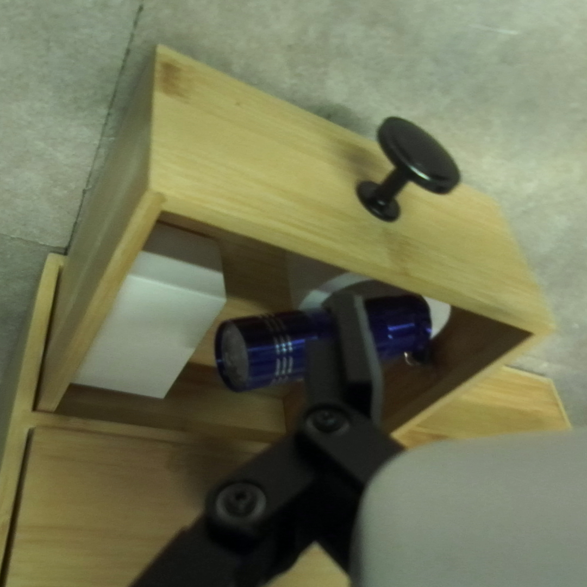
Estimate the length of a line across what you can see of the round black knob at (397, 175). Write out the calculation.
Actual size: about 3.1 cm
Edge pixels: (365, 208), (434, 139)
Size in pixels = sqrt((434 - 365)^2 + (208 - 139)^2) = 98 px
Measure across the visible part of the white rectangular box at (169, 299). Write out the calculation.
Actual size: about 7.0 cm
Edge pixels: (122, 391), (202, 238)
Size in pixels = sqrt((202 - 122)^2 + (391 - 238)^2) = 173 px
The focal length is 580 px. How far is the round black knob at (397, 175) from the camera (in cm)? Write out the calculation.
Distance from the camera = focal length * actual size / size in pixels = 580 * 3.1 / 98 = 18.3 cm
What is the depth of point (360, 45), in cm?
19.7
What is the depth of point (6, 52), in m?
0.19
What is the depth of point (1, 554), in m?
0.18
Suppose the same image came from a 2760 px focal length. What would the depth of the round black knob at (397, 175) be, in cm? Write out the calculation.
Distance from the camera = focal length * actual size / size in pixels = 2760 * 3.1 / 98 = 87.3 cm
